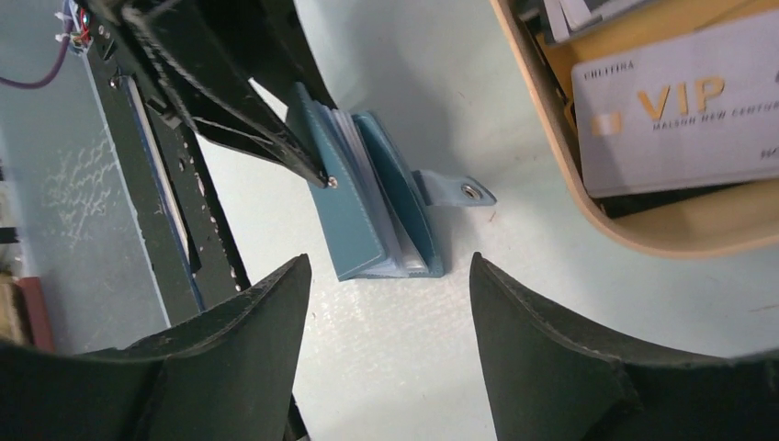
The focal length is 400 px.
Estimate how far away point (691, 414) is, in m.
0.045
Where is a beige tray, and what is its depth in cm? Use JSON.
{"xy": [587, 215], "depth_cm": 14.9}
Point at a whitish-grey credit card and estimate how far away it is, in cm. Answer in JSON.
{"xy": [680, 111], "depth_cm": 14.9}
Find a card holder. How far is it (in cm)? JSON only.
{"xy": [367, 207], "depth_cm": 20.5}
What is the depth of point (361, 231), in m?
0.208
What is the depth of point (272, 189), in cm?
31.1
